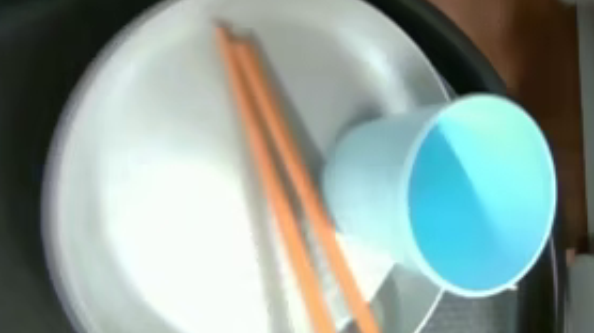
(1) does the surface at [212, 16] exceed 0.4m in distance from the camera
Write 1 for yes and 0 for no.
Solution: 0
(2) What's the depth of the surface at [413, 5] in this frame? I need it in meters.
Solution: about 0.32m
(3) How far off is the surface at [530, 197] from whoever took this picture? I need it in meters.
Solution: about 0.28m
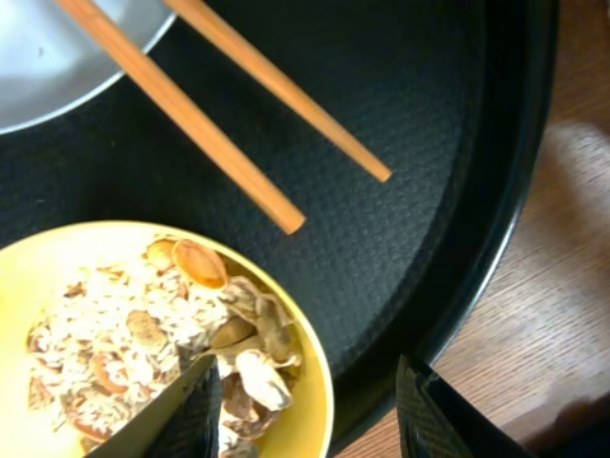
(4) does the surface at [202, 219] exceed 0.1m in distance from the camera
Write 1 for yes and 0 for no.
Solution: 1
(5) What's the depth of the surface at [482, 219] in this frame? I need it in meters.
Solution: about 0.16m
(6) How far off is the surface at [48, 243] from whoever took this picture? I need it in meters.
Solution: about 0.13m
